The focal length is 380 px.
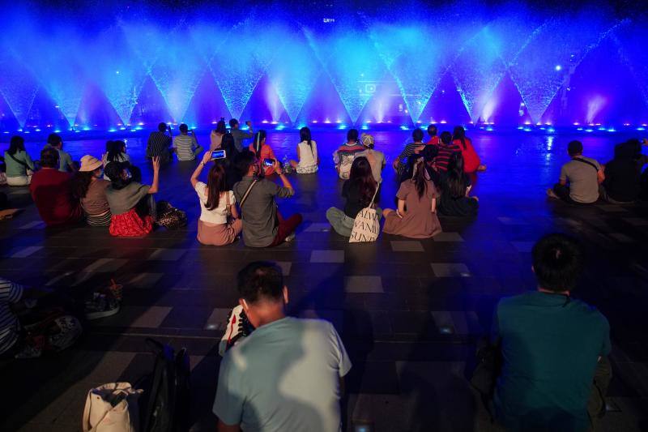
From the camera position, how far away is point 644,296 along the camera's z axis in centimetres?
423

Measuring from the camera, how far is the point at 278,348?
69.2 inches

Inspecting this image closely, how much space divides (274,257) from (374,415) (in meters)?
3.12

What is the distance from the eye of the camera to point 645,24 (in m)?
26.9

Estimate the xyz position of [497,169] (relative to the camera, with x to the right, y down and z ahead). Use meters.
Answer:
(5.30, -1.41, 11.53)

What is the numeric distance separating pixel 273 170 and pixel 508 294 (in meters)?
7.10

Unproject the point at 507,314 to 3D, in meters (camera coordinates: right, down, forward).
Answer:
(1.09, 0.59, 2.26)

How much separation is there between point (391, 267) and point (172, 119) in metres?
32.4

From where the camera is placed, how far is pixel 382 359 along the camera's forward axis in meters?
3.27

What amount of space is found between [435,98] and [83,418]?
42420 millimetres

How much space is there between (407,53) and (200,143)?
18.7 m

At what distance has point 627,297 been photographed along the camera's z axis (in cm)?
422

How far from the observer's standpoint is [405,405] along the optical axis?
277 centimetres

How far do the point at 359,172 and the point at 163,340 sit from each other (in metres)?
3.56

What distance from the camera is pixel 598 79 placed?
31828 millimetres

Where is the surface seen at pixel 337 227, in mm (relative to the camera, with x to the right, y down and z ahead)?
(220, 186, 6211)

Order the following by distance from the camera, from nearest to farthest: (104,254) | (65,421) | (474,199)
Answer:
(65,421) → (104,254) → (474,199)

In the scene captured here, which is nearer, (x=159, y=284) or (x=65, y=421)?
(x=65, y=421)

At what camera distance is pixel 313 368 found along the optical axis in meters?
1.81

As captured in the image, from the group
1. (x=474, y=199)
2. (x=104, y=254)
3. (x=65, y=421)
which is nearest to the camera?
(x=65, y=421)

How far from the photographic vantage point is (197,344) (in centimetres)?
351

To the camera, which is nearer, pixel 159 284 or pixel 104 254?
pixel 159 284
